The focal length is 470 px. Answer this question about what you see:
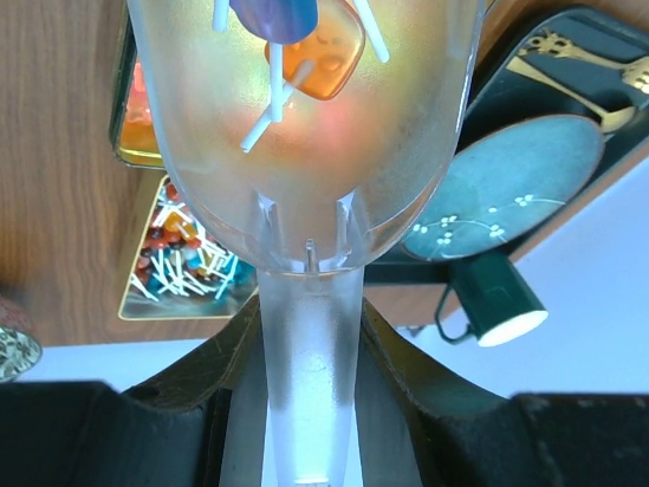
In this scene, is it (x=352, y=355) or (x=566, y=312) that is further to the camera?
(x=566, y=312)

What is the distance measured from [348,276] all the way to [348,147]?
3.1cm

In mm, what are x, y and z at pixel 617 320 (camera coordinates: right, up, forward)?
(357, -94, 567)

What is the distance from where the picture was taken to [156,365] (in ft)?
1.97

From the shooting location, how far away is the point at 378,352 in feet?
0.31

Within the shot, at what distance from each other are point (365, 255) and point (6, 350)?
44.3 centimetres

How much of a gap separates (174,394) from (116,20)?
246 mm

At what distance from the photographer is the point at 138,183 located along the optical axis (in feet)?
1.14

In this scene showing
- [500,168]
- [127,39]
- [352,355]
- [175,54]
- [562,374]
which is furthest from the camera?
[562,374]

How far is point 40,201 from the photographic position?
1.099 ft

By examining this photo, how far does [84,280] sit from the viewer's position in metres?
0.43

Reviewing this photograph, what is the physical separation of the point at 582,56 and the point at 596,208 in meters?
0.29

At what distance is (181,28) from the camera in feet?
0.29

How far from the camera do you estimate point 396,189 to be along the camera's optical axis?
103mm

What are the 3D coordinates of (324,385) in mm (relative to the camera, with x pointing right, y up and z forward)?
(0, -37, 122)

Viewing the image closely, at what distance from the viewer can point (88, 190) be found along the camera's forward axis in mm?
340

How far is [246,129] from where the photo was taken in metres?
0.10

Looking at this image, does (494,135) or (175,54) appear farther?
(494,135)

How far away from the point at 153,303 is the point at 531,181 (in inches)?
15.77

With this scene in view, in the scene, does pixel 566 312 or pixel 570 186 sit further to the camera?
pixel 566 312

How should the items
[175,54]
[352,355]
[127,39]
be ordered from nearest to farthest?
1. [175,54]
2. [352,355]
3. [127,39]

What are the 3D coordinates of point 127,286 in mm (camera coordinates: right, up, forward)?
(-157, -34, 366)

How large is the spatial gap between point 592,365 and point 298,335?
60.0cm
